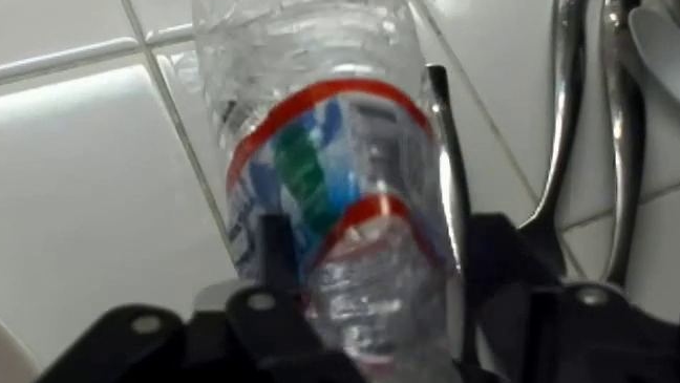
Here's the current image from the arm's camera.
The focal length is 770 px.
Which is further into the scene, point (545,120) or point (486,278)? point (545,120)
camera to point (569,359) distance pls
In mm, please. Leave out the unit. 112
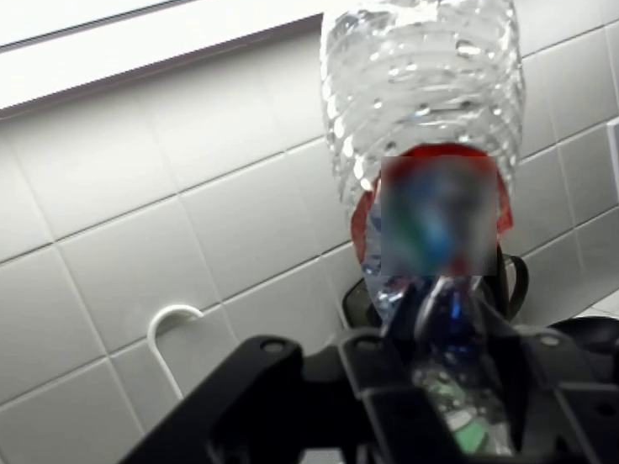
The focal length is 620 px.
Which is further into the scene, the lit lamp @ (76,43) or point (98,325)? point (98,325)
camera to point (408,366) distance pls
In mm, please. Leave out the unit. 142
